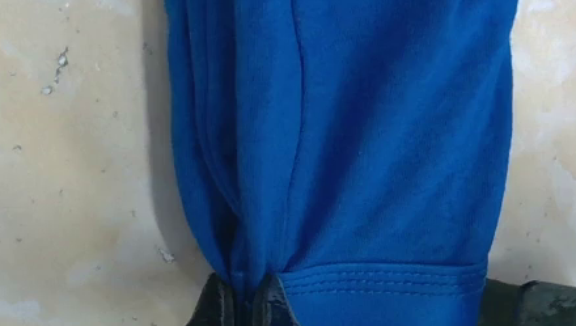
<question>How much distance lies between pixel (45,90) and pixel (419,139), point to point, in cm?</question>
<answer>9.4 cm</answer>
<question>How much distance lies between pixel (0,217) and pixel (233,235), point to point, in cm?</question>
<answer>5.5 cm</answer>
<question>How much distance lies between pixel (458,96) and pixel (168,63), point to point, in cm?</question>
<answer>7.7 cm</answer>
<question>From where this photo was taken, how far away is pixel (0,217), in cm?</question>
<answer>12.3 cm</answer>
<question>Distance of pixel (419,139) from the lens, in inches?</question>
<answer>6.0 in</answer>
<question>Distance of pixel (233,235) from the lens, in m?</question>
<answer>0.140 m</answer>
